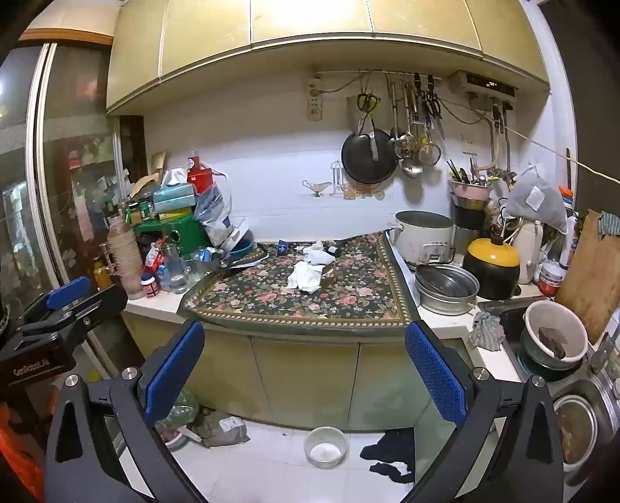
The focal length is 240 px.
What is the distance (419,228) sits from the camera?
0.756 metres

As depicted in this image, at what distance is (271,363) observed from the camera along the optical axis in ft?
2.387

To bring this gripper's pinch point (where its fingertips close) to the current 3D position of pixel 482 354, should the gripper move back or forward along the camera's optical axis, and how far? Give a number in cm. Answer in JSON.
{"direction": "forward", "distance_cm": 29.6}

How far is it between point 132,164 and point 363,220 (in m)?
1.287

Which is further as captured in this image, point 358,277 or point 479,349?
point 358,277

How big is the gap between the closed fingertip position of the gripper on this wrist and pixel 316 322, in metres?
0.526

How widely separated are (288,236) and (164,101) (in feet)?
3.155

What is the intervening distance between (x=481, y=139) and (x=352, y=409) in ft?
4.263

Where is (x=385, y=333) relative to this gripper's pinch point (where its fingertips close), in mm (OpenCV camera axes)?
(215, 167, 448)

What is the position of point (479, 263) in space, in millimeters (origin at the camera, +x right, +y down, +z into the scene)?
(591, 25, 640)

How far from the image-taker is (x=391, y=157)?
2.794 ft

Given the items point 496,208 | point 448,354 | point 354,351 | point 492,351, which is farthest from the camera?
point 496,208

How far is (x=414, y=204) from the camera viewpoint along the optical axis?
0.966m

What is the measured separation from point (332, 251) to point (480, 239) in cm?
61.6

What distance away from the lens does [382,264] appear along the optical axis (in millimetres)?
906

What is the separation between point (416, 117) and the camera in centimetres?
73.3

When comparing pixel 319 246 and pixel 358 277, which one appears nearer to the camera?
pixel 358 277

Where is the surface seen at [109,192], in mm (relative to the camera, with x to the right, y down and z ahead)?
(-994, -328, 890)

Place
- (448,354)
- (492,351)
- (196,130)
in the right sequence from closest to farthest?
(448,354)
(492,351)
(196,130)

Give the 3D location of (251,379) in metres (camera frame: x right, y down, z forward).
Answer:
(-0.194, 0.465, 0.793)

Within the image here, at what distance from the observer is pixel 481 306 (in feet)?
1.927

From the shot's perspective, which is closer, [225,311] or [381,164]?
[225,311]

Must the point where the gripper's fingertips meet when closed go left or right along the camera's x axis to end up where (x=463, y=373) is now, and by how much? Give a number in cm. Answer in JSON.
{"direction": "right", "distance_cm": 6.0}

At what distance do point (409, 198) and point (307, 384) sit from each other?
2.847 feet

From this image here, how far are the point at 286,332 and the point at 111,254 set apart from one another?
2.388 feet

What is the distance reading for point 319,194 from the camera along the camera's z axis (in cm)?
102.5

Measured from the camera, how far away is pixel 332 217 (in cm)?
105.8
